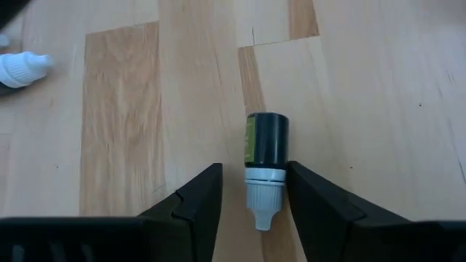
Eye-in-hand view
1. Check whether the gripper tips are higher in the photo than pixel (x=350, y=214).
yes
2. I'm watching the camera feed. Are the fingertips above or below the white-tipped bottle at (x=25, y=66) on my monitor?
below
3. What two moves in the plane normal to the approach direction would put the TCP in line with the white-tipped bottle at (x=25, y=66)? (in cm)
left: 12.0, up: 4.7
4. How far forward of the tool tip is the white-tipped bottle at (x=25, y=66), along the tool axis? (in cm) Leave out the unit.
3.0
